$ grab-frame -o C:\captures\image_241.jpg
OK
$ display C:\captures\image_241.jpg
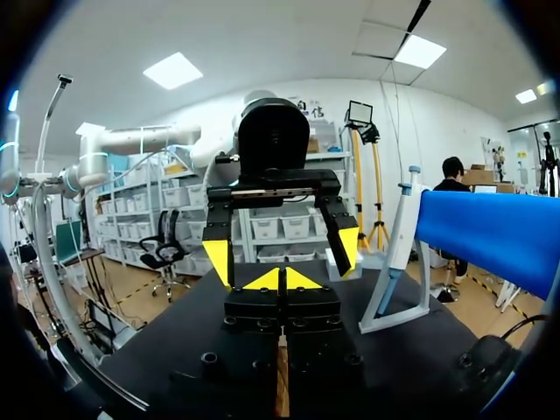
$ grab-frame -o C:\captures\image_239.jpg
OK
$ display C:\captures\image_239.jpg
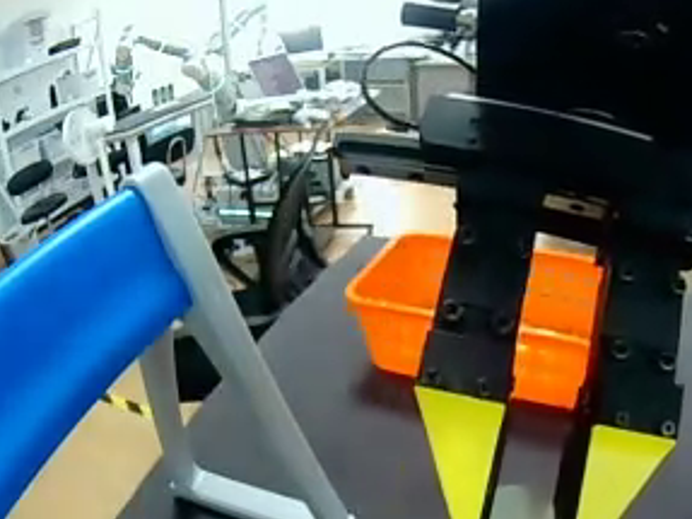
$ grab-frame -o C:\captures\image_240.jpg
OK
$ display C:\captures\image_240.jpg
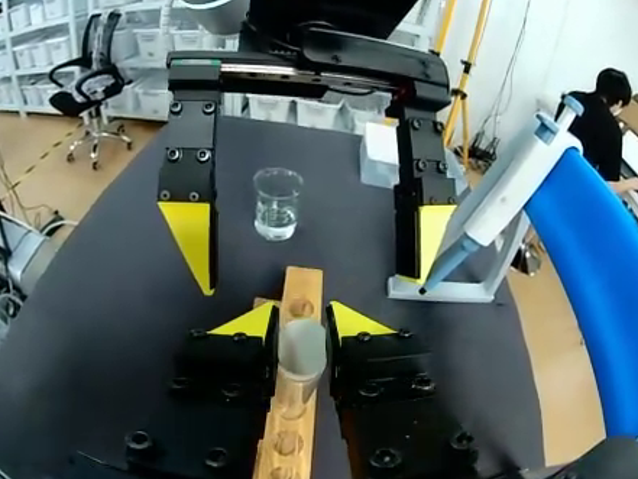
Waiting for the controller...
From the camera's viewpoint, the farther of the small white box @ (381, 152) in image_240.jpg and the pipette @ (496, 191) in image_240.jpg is the small white box.
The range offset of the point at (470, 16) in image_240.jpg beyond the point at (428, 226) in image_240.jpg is 141.7 centimeters.
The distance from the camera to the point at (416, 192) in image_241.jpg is 20.2 centimeters.
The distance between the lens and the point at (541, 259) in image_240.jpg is 159.9 centimeters.
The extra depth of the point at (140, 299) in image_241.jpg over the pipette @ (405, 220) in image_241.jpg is 119.2 centimeters.
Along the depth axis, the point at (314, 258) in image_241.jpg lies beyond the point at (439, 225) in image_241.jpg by 190.8 centimeters.
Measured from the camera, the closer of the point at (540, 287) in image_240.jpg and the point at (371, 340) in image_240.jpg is the point at (371, 340) in image_240.jpg.
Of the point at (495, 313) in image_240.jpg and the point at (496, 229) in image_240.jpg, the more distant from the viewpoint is the point at (495, 313) in image_240.jpg.
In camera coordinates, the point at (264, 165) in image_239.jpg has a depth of 284.2 centimeters.
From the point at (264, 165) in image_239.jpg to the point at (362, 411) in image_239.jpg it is 252.9 centimeters.
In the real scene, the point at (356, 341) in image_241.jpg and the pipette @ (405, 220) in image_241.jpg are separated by 23.7 centimeters, point to point.
